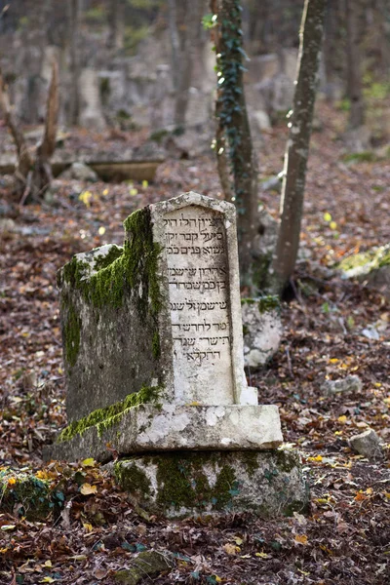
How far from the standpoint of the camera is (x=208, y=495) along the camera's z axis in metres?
5.29

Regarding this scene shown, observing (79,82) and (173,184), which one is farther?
(79,82)

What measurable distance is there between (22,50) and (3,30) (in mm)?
8703

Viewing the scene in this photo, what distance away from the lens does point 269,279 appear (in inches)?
452

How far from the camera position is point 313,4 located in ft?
36.8

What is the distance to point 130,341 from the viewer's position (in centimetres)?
600

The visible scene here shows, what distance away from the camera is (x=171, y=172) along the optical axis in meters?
18.8

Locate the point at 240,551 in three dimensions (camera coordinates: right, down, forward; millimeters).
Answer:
(276, 1578, 4922)

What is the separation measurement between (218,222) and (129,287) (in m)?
0.82

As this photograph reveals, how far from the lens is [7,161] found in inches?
698

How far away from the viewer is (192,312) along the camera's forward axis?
5785 mm

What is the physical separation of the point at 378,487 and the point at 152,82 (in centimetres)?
2978

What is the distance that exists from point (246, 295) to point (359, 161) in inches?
513

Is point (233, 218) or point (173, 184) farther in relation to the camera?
point (173, 184)

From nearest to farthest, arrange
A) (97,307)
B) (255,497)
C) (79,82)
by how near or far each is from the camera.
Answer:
(255,497) < (97,307) < (79,82)

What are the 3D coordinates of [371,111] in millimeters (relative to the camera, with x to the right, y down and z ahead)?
(6929, -7081, 31609)

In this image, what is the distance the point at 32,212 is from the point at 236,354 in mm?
9992

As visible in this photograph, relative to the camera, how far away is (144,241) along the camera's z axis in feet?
18.7

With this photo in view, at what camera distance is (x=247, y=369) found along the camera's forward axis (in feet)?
30.1

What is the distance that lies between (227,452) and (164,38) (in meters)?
37.5

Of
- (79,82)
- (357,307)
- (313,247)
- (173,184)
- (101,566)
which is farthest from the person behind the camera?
(79,82)

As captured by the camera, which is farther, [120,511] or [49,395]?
[49,395]

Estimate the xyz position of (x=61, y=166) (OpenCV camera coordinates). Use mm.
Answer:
(-2967, -2815, 18000)
